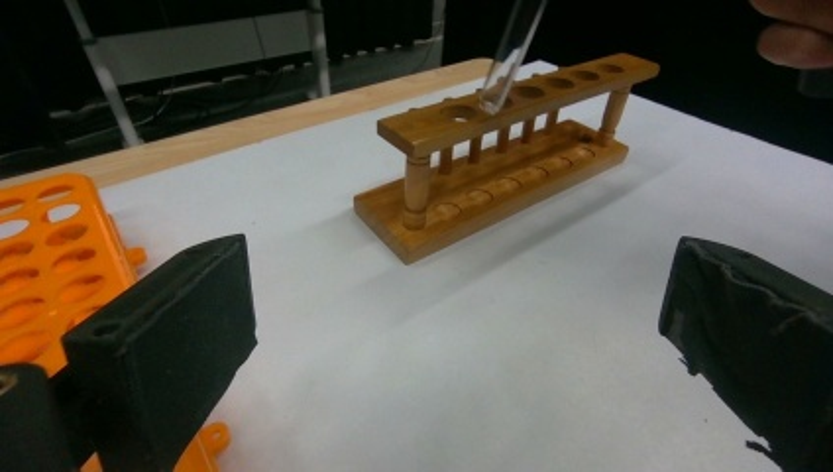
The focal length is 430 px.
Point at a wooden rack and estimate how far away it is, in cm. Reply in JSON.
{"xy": [505, 156], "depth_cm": 35.1}
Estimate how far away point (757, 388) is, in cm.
6.7
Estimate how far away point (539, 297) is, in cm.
25.6
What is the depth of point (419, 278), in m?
0.265
